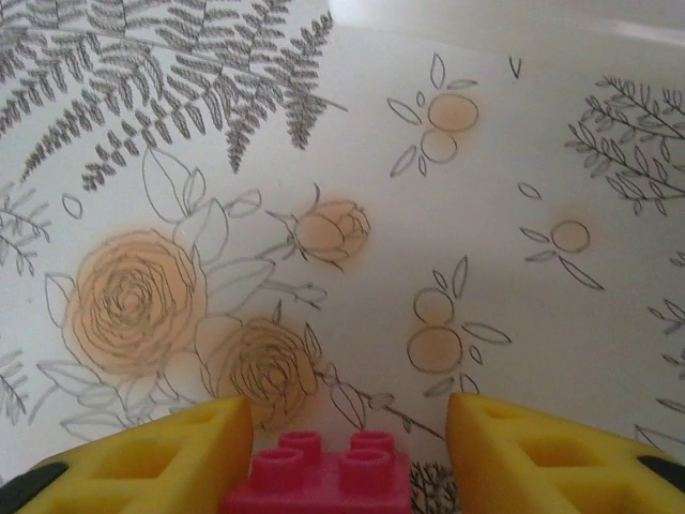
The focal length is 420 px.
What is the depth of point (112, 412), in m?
0.11
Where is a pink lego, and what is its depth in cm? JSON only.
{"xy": [301, 479], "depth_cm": 7.6}
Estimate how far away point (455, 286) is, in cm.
10.1
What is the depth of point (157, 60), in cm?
12.7
